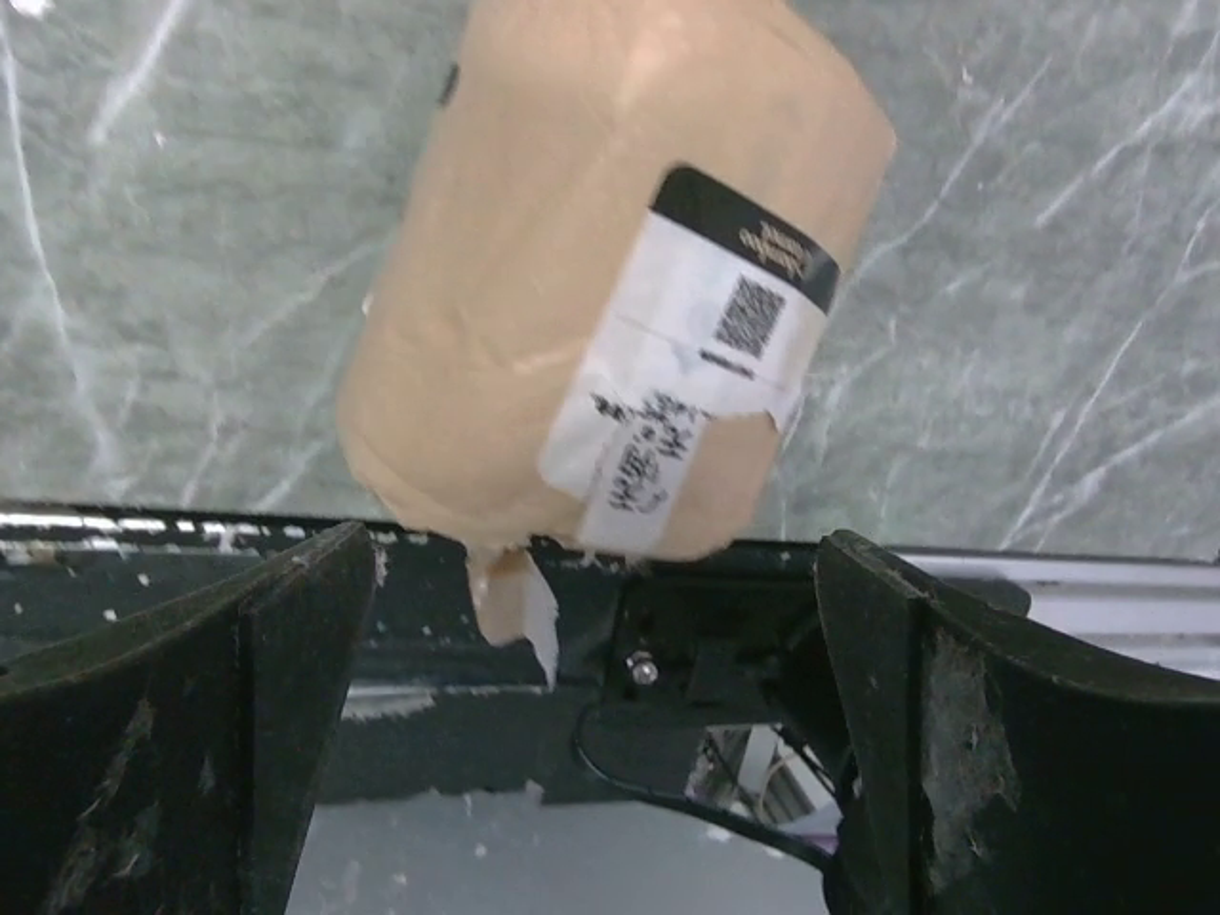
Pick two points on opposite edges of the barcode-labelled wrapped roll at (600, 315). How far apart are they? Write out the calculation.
Physical span ≈ 9.7 cm
Edges: (395, 243), (799, 386)
Span in the image = √((799 − 395)² + (386 − 243)²) = 429 px
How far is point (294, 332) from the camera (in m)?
0.22
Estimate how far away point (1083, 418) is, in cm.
32.8
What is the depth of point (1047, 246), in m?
0.29
